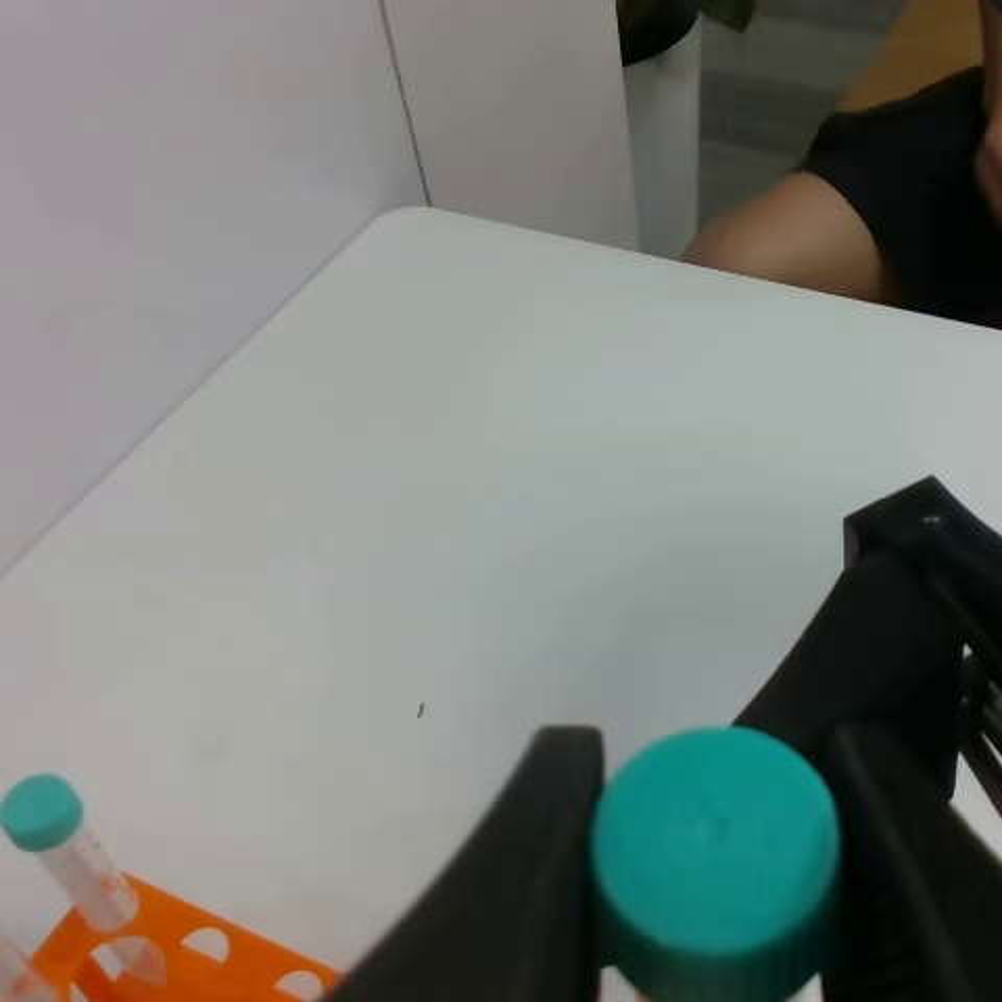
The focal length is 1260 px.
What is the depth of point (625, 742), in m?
0.51
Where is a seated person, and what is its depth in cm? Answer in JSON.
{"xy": [919, 147], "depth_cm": 98.3}
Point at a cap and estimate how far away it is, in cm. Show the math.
Pixel: (714, 838)
Edge pixels: (591, 864), (840, 864)
Size in pixels = 840 − 591 = 249 px
True size ≈ 1.9 cm
Distance from the camera = focal length × true size / size in pixels = 1260 × 1.9 / 249 = 9.6 cm
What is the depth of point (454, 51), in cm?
79.9
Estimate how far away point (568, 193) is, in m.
1.02
